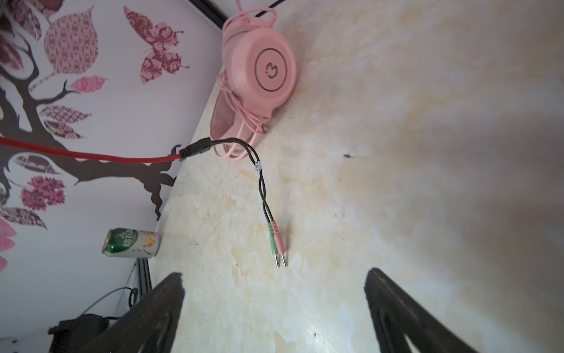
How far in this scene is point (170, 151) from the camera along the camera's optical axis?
0.659 metres

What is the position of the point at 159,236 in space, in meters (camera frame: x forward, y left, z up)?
(0.550, 0.316, -0.181)

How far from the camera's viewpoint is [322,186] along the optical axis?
0.218 meters

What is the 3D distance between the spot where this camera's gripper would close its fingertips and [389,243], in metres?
0.112

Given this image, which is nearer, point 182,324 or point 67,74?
point 182,324

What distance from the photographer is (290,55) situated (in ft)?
0.922

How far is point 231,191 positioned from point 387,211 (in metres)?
0.257

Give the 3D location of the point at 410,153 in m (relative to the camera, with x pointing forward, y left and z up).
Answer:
(0.164, -0.114, 0.010)

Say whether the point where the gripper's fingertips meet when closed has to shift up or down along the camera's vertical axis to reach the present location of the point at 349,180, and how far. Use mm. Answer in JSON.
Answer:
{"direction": "up", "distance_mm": 38}

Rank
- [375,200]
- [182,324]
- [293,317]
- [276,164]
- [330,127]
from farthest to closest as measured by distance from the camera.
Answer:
[182,324] > [276,164] > [330,127] > [293,317] > [375,200]

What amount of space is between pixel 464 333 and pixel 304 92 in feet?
0.880

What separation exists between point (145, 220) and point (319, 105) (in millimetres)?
678

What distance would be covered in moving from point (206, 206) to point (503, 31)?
438 mm

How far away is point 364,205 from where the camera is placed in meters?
0.179

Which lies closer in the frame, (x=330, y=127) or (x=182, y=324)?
(x=330, y=127)

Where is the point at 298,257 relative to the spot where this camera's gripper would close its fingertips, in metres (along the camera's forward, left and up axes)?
(0.119, -0.027, -0.041)

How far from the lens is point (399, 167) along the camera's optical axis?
6.59 inches

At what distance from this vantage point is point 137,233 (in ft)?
1.689

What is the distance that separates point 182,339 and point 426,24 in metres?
0.508

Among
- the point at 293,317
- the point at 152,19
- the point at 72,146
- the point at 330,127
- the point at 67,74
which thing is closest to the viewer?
the point at 293,317

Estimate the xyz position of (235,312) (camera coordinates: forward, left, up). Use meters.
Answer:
(0.256, 0.050, -0.177)

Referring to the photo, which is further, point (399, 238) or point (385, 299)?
point (399, 238)

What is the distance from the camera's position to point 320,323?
0.577ft

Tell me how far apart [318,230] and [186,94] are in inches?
24.52

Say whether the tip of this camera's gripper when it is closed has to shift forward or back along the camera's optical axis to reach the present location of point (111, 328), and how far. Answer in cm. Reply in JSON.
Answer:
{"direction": "back", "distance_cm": 3.0}

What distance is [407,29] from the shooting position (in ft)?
0.660

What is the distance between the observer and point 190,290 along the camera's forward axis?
0.352 m
